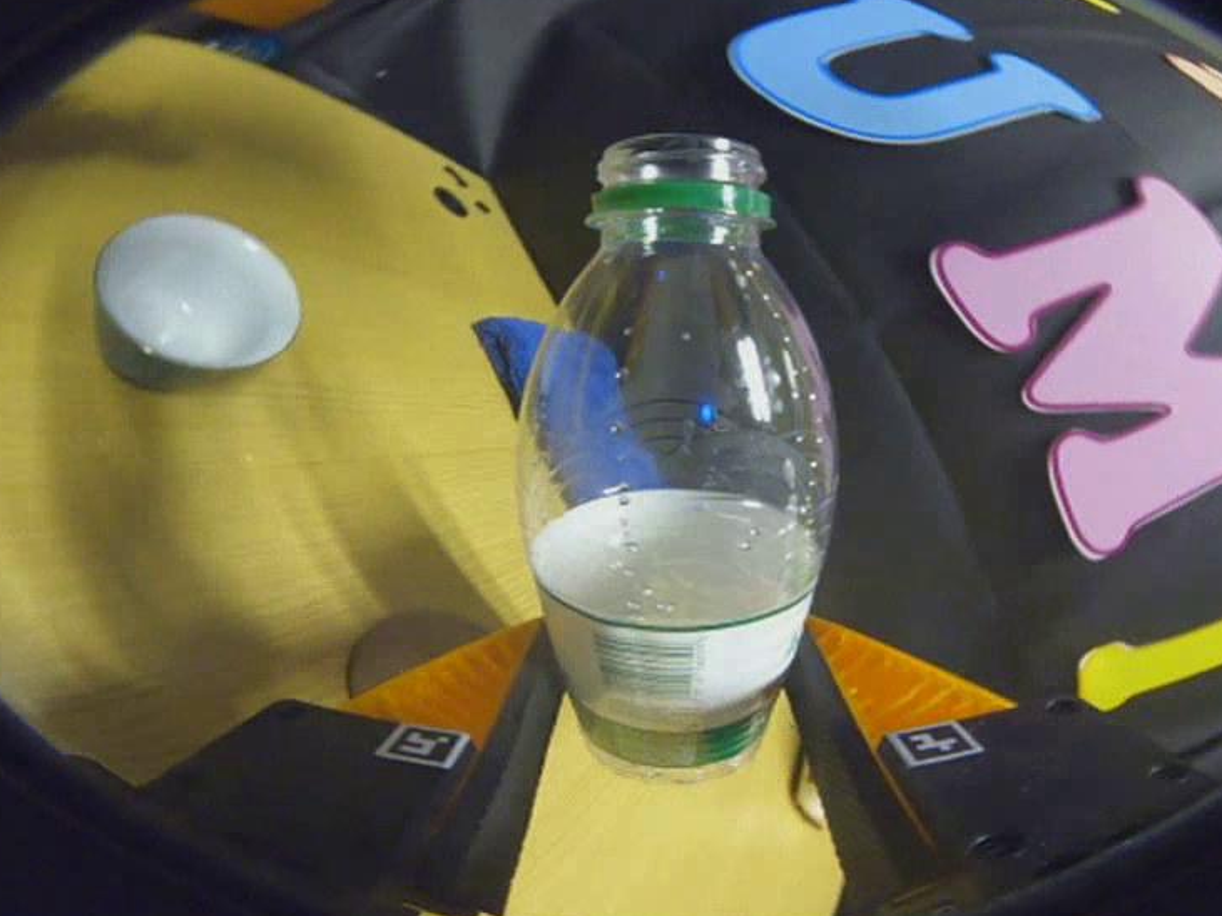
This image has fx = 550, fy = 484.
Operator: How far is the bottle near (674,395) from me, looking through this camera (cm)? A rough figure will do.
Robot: Approx. 9 cm
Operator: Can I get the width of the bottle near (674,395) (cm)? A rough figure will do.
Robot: Approx. 6 cm
